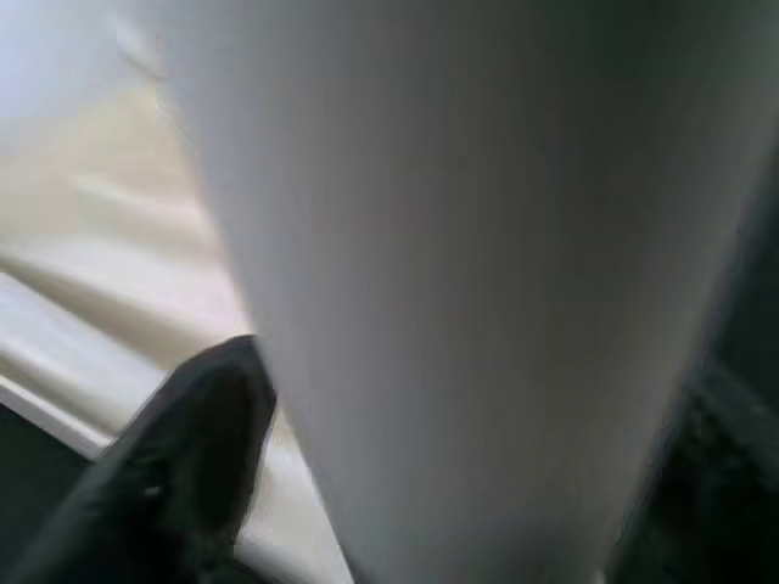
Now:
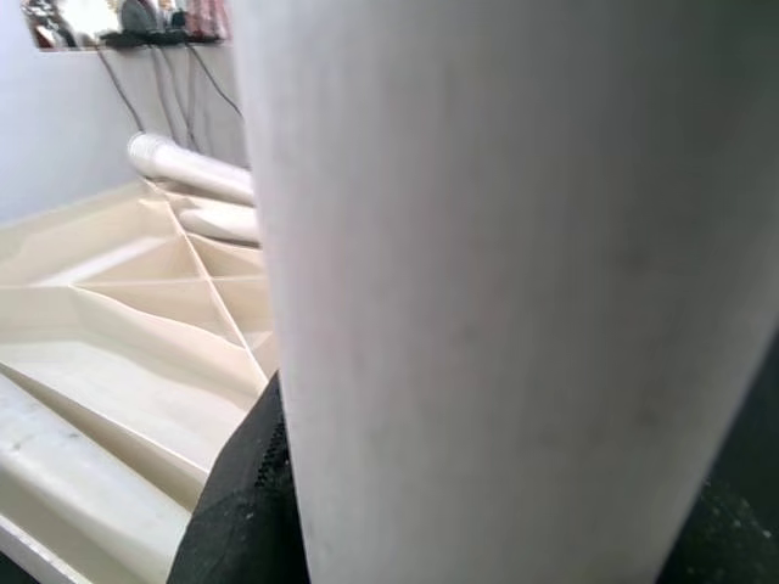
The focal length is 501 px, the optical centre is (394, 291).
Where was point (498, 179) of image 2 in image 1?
out of view
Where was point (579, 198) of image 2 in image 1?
out of view
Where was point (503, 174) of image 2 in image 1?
out of view
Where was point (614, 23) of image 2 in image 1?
out of view
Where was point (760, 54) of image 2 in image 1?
out of view
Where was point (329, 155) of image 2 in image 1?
out of view
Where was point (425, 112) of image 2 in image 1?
out of view
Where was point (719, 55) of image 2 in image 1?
out of view
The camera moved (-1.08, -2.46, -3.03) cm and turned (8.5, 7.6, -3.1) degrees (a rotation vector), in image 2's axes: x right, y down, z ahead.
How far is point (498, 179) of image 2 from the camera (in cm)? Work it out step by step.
In image 1: out of view, so can't triangulate
Estimated depth ≈ 4.4 cm
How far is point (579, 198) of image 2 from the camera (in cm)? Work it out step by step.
In image 1: out of view, so can't triangulate
Estimated depth ≈ 4.3 cm
